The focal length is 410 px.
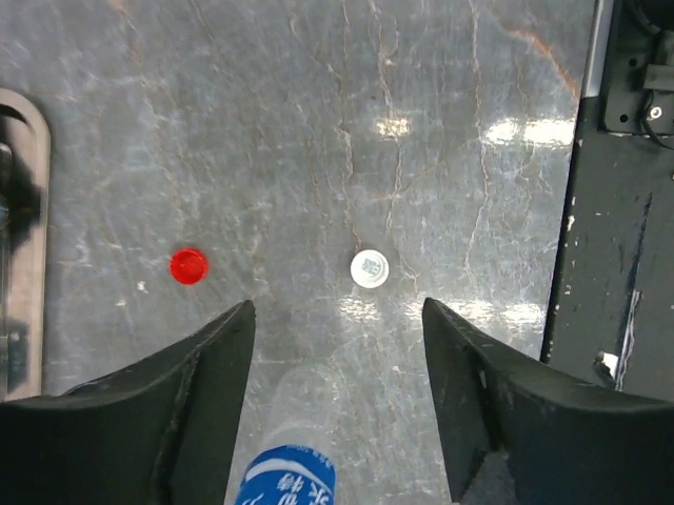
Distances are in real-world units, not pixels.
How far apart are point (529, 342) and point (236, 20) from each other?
357mm

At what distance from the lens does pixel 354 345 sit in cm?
36.1

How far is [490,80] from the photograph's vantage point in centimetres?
31.9

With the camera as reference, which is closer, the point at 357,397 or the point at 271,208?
the point at 271,208

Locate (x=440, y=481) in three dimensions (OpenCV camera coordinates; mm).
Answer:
(91, 213, 383)

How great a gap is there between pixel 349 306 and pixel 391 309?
0.04 m

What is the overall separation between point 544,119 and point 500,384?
301mm

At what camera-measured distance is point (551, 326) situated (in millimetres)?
353

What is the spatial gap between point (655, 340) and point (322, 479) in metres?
0.31

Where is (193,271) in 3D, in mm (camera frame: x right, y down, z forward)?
(-127, 15, 349)

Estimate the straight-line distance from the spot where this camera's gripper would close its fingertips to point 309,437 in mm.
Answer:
159

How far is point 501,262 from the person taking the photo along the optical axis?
1.130 ft

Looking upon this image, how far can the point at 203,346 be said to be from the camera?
0.10 meters

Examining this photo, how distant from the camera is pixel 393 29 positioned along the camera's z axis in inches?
12.37

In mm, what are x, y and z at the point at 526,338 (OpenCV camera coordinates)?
(158, 73, 356)

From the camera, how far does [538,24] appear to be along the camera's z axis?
0.31 m

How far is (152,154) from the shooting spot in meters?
0.34

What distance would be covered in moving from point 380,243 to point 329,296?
0.206ft

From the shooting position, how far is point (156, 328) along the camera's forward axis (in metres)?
0.36

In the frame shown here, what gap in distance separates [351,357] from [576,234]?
21.5 centimetres

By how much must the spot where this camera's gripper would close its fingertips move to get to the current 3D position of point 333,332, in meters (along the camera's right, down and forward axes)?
(-0.007, 0.050, 0.210)

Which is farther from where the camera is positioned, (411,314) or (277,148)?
(411,314)

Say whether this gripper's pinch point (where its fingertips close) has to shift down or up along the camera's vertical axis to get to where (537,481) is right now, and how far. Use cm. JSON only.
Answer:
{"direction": "down", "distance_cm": 2.1}

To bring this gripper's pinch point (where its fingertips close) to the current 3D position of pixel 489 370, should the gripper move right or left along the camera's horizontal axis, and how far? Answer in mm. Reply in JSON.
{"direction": "right", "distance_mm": 34}

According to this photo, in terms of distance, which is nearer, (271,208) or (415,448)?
(271,208)
